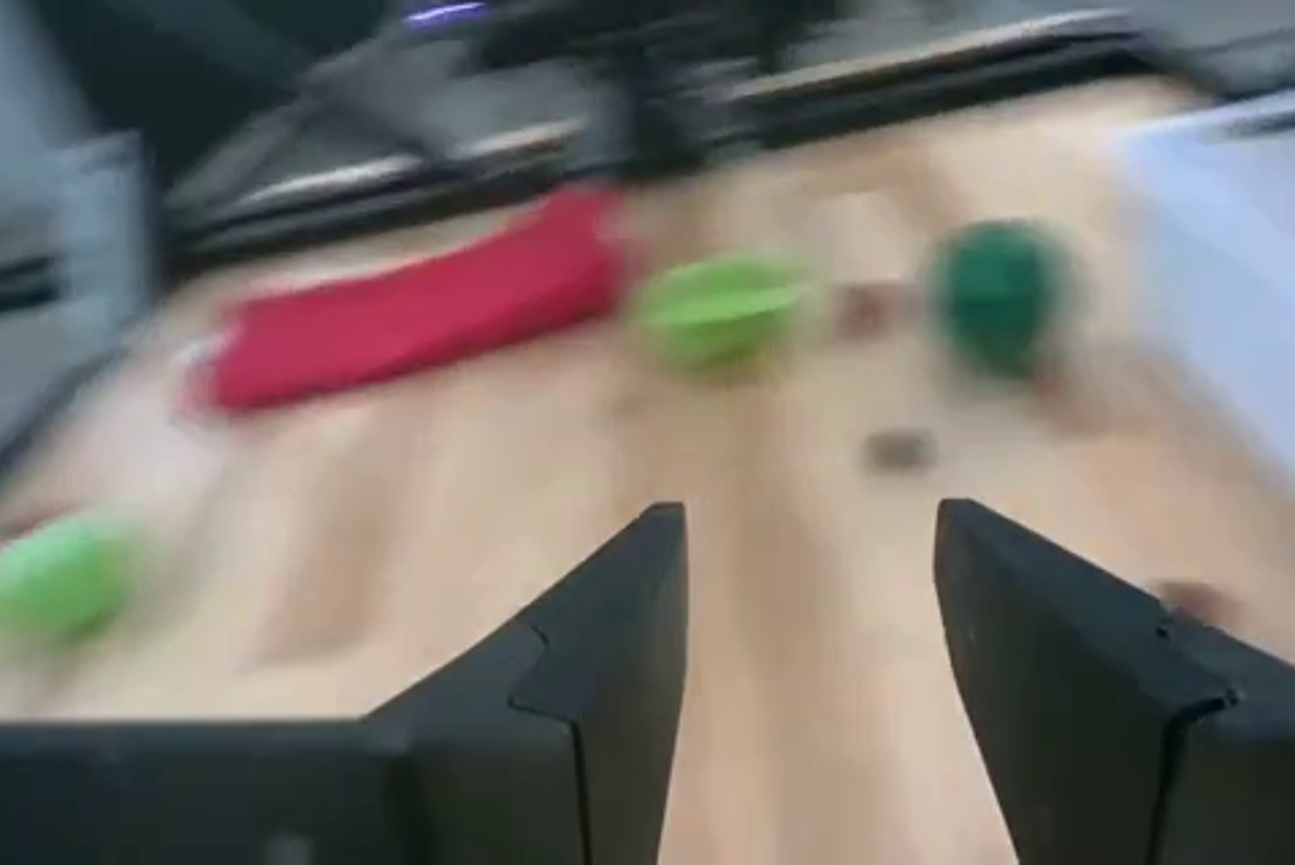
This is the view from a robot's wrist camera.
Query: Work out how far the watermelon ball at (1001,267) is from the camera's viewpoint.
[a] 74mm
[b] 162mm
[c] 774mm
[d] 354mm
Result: [d]
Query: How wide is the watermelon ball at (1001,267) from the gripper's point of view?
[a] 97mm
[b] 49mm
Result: [b]
